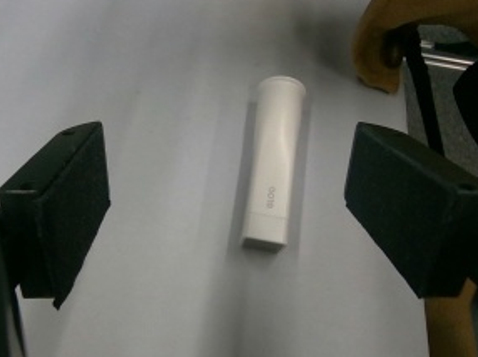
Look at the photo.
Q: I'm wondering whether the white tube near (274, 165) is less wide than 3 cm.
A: Yes.
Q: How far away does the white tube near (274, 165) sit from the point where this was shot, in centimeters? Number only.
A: 17.7
